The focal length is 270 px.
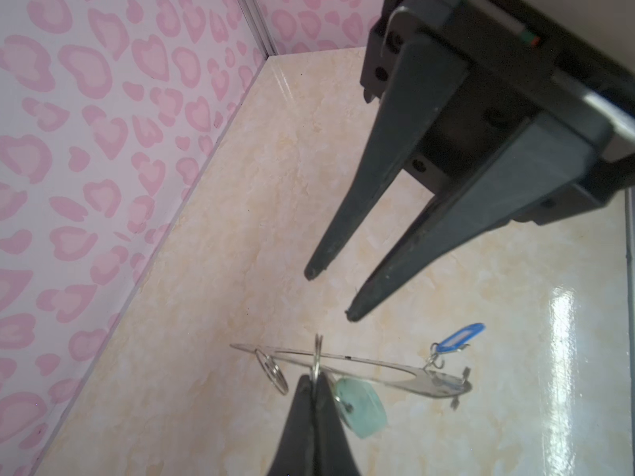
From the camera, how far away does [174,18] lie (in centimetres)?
53.1

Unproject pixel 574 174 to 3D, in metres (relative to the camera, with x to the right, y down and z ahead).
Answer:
(0.072, -0.017, 0.076)

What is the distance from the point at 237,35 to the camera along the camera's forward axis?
26.68 inches

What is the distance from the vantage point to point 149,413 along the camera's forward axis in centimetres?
41.0

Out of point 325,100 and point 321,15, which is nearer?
point 325,100

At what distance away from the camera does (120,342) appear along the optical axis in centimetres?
48.4

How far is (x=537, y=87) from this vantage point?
0.254 ft

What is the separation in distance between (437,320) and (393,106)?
0.32 m

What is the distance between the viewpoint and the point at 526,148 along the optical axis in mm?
77

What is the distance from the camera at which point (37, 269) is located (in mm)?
414

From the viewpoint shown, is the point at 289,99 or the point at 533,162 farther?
the point at 289,99

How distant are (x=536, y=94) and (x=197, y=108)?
0.68 metres

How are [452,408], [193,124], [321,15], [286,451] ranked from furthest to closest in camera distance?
[321,15] > [193,124] > [452,408] > [286,451]

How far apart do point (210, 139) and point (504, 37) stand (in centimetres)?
68.3

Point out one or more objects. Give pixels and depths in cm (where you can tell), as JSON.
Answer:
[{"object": "blue-tagged key", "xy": [460, 337], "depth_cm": 32.6}, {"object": "pale mint key tag", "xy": [361, 407]}]

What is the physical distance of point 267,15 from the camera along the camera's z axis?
0.70m

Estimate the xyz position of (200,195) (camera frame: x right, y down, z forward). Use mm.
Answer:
(-257, -87, 582)

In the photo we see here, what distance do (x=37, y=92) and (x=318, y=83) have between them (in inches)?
19.43
